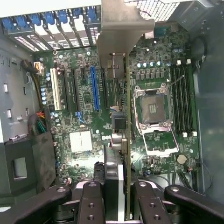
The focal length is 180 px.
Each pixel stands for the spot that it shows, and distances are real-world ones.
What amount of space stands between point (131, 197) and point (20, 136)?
236mm

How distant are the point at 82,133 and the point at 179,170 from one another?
0.732 ft

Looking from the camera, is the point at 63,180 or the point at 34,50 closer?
the point at 34,50

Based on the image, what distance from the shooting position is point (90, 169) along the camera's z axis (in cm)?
39.0

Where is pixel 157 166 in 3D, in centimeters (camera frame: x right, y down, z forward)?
(9.6, 11.7, 39.4)

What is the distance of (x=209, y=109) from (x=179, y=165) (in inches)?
5.33

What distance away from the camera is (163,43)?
384mm

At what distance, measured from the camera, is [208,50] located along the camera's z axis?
32.6cm

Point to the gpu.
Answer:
(121,42)

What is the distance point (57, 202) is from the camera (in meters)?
0.088

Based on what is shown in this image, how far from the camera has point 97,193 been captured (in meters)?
0.094

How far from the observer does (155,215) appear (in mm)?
75

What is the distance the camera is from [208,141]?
0.357 meters

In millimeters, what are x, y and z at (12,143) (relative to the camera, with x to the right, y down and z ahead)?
(-141, 44, 251)

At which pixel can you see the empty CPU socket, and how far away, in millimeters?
(152, 112), 388 millimeters

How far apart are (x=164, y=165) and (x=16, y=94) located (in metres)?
0.320

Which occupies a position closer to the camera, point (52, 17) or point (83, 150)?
point (52, 17)

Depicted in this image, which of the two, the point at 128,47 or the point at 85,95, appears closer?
the point at 128,47

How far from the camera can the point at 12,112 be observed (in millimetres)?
275

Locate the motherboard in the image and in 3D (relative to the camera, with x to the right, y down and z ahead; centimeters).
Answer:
(82, 139), at (-6.1, 5.8, 38.1)
